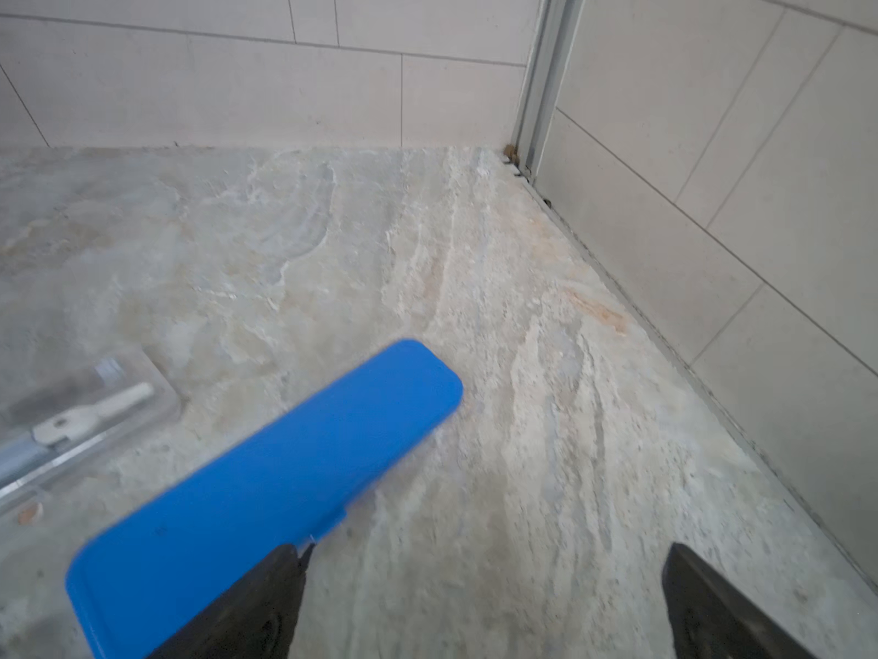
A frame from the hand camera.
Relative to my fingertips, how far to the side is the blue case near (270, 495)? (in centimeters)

8.5 centimeters left

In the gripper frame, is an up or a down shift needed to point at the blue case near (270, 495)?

down

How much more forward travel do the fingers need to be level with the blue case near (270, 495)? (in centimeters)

4.4 centimeters

